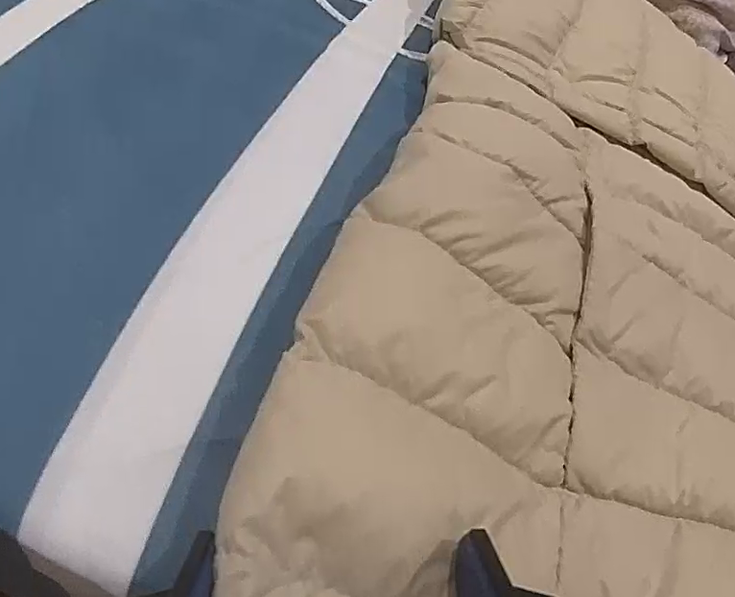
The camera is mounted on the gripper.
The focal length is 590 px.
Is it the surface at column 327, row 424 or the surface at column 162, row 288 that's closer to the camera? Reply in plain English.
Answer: Depth-wise, of the surface at column 327, row 424 and the surface at column 162, row 288, the nearer is the surface at column 327, row 424.
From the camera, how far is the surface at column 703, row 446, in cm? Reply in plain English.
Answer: In camera coordinates, the surface at column 703, row 446 has a depth of 16.1 cm.
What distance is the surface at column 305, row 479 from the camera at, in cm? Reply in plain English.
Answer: The surface at column 305, row 479 appears at a camera distance of 10.5 cm.
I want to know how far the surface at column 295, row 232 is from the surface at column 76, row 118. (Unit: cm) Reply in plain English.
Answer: The distance of the surface at column 295, row 232 from the surface at column 76, row 118 is about 8.0 cm.
